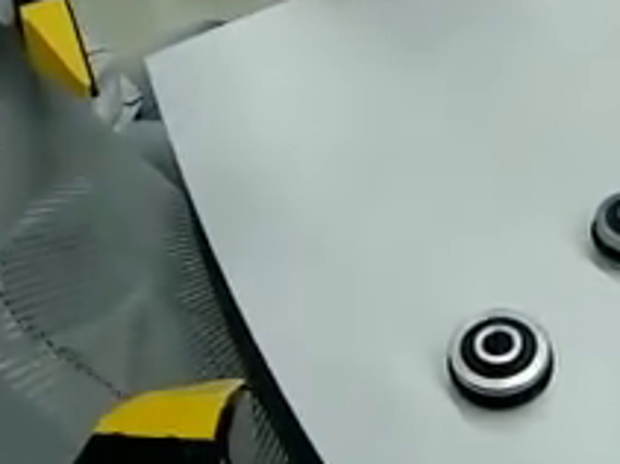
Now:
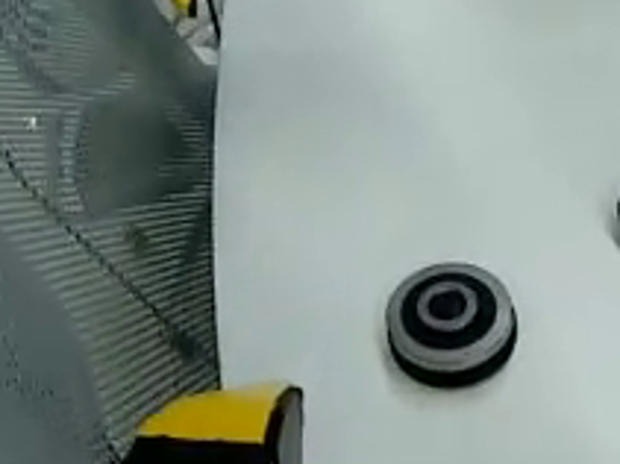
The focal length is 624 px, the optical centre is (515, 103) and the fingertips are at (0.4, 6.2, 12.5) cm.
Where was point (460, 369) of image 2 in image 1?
[515, 392]
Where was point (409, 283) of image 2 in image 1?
[462, 329]
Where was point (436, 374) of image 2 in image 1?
[495, 399]
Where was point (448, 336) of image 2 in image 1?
[502, 367]
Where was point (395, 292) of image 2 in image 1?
[451, 337]
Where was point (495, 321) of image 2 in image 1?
[537, 350]
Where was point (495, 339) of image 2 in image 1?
[539, 364]
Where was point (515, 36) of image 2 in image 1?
[445, 106]
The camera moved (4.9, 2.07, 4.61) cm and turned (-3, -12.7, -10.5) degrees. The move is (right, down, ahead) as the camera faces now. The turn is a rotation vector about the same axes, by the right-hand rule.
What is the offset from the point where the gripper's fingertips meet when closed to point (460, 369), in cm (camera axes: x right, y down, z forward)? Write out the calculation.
Match in image 1: (515, 392)
Lens distortion: significant, but it mostly cancels in the depth
Corrected for the turn = (515, 392) rotated by (3, 12.7, 10.5) degrees = (603, 365)
Shift in x = 603 - 460 = 143 px
Pixels from centre = 603 - 515 = 88 px
Depth = (focal length * move right - pixels from centre * move ahead) / shift = (624 * 4.9 - 88 * 4.61) / 143 = (3057.6 - 405.68) / 143 = 2651.92 / 143 = 18.5 cm
Right of the camera ≈ -1.8 cm
Down from the camera ≈ 8.5 cm
Offset = (right, down, depth) - fingertips = (-1.8, 8.5, 18.5) - (0.4, 6.2, 12.5) = (-2.2, 2.3, 6.0) cm
Would closing now pinch that exact spot? no
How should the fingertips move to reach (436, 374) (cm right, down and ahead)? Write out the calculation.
Match in image 1: (495, 399)
Lens distortion: significant, but it mostly cancels in the depth
Corrected for the turn = (495, 399) rotated by (3, 12.7, 10.5) degrees = (582, 366)
Shift in x = 582 - 436 = 146 px
Pixels from centre = 582 - 515 = 67 px
Depth = (focal length * move right - pixels from centre * move ahead) / shift = (624 * 4.9 - 67 * 4.61) / 146 = (3057.6 - 308.87) / 146 = 2748.73 / 146 = 18.8 cm
Right of the camera ≈ -2.6 cm
Down from the camera ≈ 8.8 cm
Offset = (right, down, depth) - fingertips = (-2.6, 8.8, 18.8) - (0.4, 6.2, 12.5) = (-3.0, 2.6, 6.3) cm
Would closing now pinch that exact spot? no
